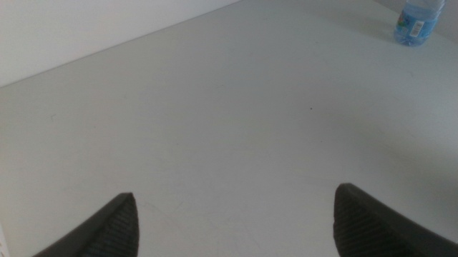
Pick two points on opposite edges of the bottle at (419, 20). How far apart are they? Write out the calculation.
Actual span ~ 6.3 cm
Edge pixels: (401, 12), (434, 27)
Apparent span = sqrt((434 - 401)**2 + (27 - 12)**2) = 36 px
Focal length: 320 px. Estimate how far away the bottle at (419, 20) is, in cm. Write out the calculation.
Distance = focal length * actual span / apparent span = 320 * 6.3 / 36 = 56.0 cm
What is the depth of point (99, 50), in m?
0.62
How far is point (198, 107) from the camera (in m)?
0.53
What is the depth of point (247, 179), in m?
0.44
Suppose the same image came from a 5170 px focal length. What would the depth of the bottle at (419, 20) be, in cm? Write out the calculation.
Distance = focal length * actual span / apparent span = 5170 * 6.3 / 36 = 904.8 cm
